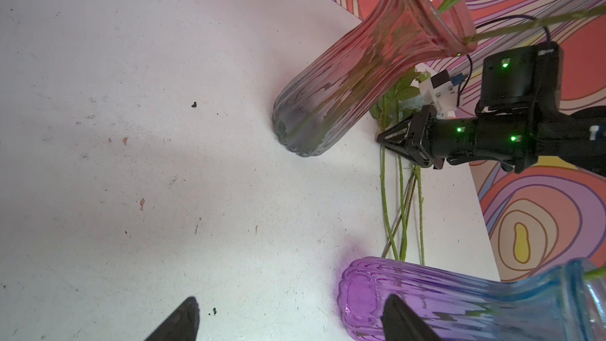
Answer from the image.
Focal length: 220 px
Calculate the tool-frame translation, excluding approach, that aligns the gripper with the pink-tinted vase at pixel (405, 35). right 9.3 cm; up 10.6 cm
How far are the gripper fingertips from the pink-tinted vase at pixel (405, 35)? about 20.0 cm
